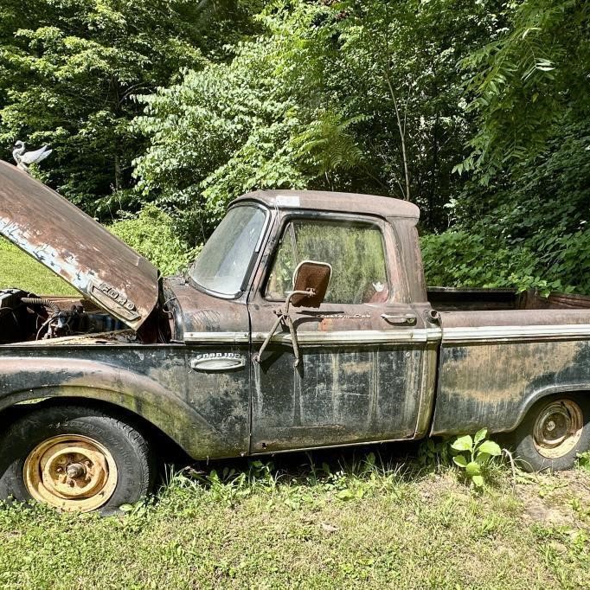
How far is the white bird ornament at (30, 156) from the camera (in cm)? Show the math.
Opposite edges: (12, 151), (53, 151)
True span ≈ 29.6 cm
Apparent span = 53 - 12 = 41 px
Focal length ≈ 490 px
Distance from the camera = focal length · true span / apparent span = 490 · 29.6 / 41 = 353.8 cm
